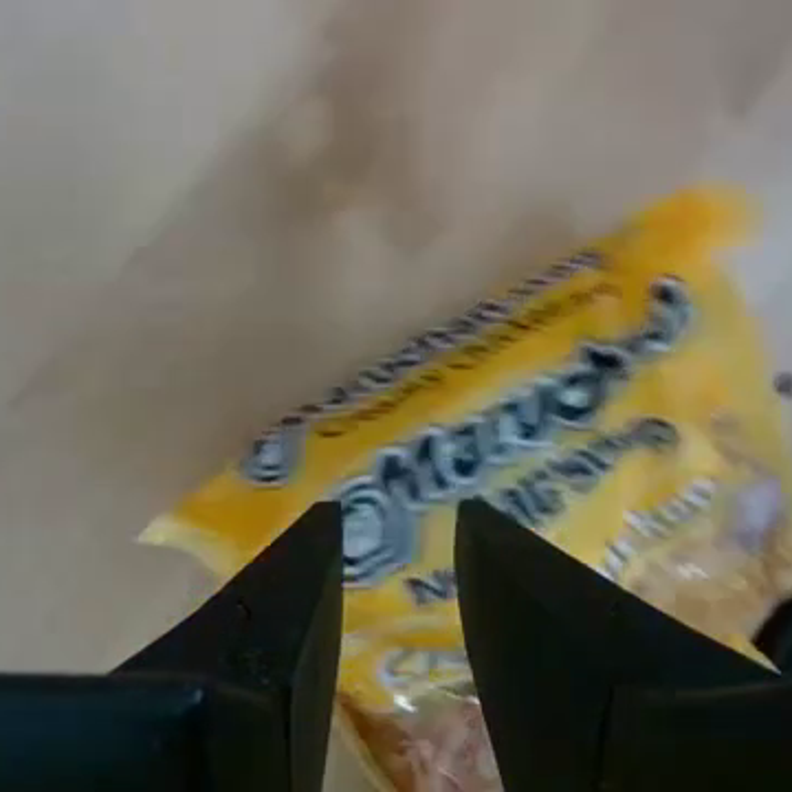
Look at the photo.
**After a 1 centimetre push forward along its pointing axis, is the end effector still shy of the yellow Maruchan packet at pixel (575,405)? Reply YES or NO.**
YES

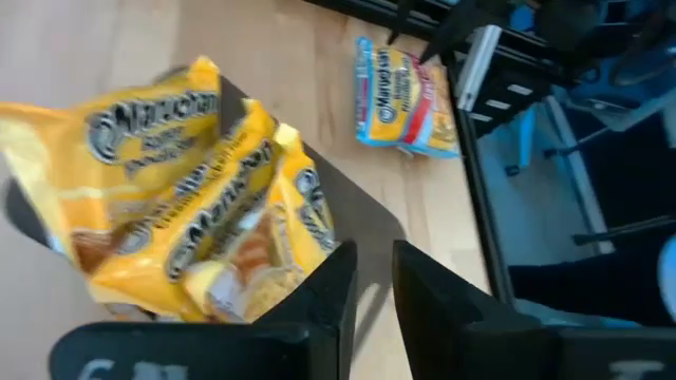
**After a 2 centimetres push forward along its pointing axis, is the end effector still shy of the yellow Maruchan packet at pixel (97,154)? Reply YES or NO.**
YES

